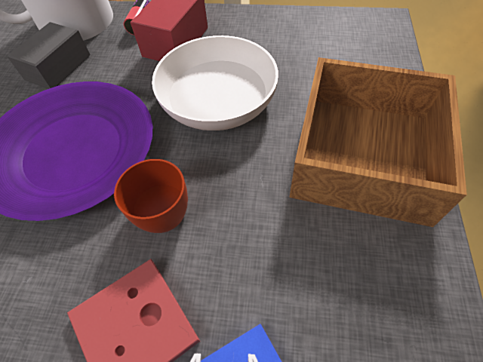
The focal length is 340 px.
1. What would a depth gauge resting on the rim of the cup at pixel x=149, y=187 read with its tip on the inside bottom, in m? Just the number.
0.029
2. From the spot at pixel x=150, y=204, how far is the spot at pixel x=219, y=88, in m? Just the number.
0.135
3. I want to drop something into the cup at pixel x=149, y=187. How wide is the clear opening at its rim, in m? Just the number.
0.046
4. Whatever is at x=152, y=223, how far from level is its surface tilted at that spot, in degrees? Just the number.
88
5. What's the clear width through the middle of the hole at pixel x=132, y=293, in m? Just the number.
0.007
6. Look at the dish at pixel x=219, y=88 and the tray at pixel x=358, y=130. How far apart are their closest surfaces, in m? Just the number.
0.031
